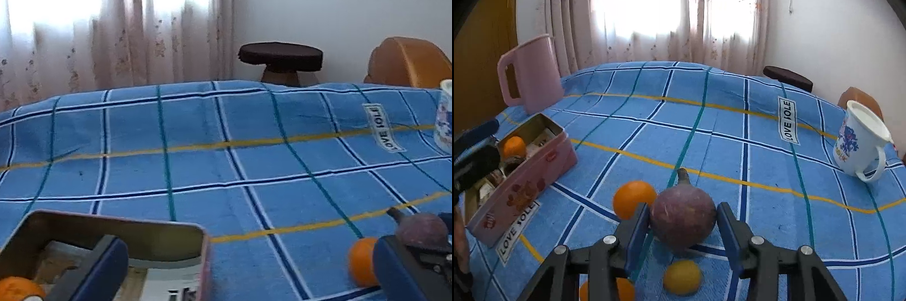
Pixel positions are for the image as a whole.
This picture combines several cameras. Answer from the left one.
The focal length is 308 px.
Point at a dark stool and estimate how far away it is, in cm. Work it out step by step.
Pixel: (280, 59)
Edges: (238, 58), (320, 69)
Apparent span = √((320 − 238)² + (69 − 58)²) = 83 px
Actual span ≈ 58.0 cm
Distance = focal length × actual span / apparent span = 308 × 58.0 / 83 = 215.2 cm
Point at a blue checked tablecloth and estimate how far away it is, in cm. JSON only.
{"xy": [257, 150], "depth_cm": 38.5}
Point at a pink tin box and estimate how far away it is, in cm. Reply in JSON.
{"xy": [200, 291], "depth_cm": 15.3}
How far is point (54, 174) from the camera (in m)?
0.320
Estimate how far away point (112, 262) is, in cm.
9.4
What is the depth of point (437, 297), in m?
0.067
